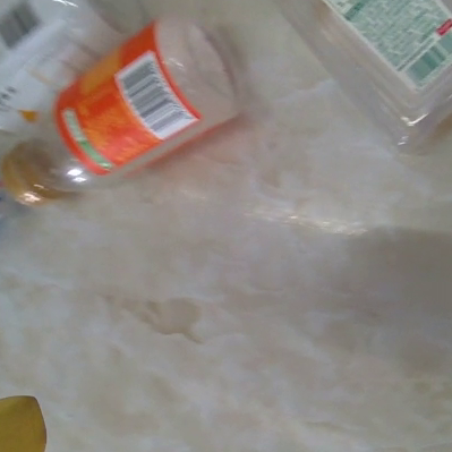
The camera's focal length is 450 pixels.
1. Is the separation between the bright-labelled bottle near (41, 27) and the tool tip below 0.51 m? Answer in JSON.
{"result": true}
